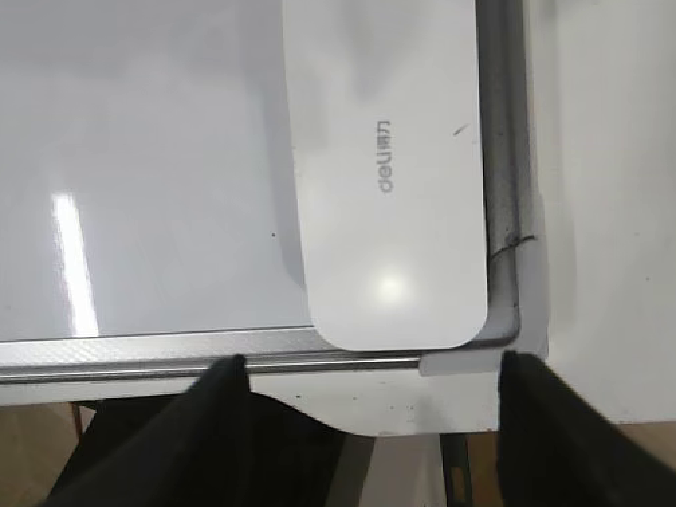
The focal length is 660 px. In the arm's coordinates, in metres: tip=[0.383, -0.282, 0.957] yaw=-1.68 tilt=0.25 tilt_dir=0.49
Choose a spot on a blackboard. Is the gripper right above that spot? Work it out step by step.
Blackboard: pixel (148, 124)
Going straight down, the gripper lands at: (408, 273)
Error right in the picture ≈ -0.102 m
Error up in the picture ≈ 0.047 m
Picture right, in the arm's axes = (cos(yaw), sin(yaw)) = (cos(-1.68), sin(-1.68)) = (-0.109, -0.994)
Picture up, in the arm's axes = (-sin(yaw), cos(yaw)) = (0.994, -0.109)
Move = error right · picture right + error up · picture up = -0.102 · (-0.109, -0.994) + 0.047 · (0.994, -0.109) = (0.058, 0.096) m
Goal = tip + move = (0.383, -0.282) + (0.058, 0.096) = (0.441, -0.186) m
Length of the move = √(0.058² + 0.096²) = 0.112 m
Lined up (within 0.02 m)? 0.112 ≥ 0.02, so no
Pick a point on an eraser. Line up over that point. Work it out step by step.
Eraser: pixel (386, 150)
Going straight down, the gripper lands at: (408, 273)
Error right in the picture ≈ -0.006 m
Error up in the picture ≈ 0.040 m
Picture right, in the arm's axes = (cos(yaw), sin(yaw)) = (cos(-1.68), sin(-1.68)) = (-0.109, -0.994)
Picture up, in the arm's axes = (-sin(yaw), cos(yaw)) = (0.994, -0.109)
Move = error right · picture right + error up · picture up = -0.006 · (-0.109, -0.994) + 0.040 · (0.994, -0.109) = (0.040, 0.002) m
Goal = tip + move = (0.383, -0.282) + (0.040, 0.002) = (0.423, -0.280) m
Length of the move = √(0.040² + 0.002²) = 0.040 m
Already lined up (within 0.02 m)? 0.040 ≥ 0.02, so no
